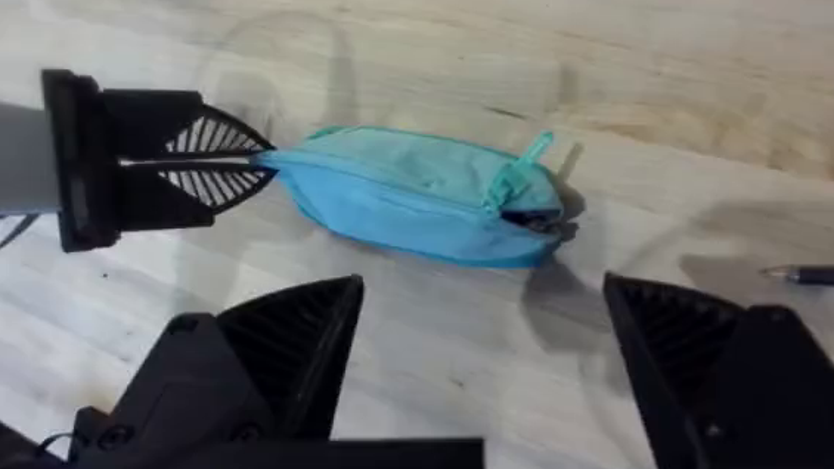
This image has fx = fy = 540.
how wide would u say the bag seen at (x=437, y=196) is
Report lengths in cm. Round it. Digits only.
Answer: 9
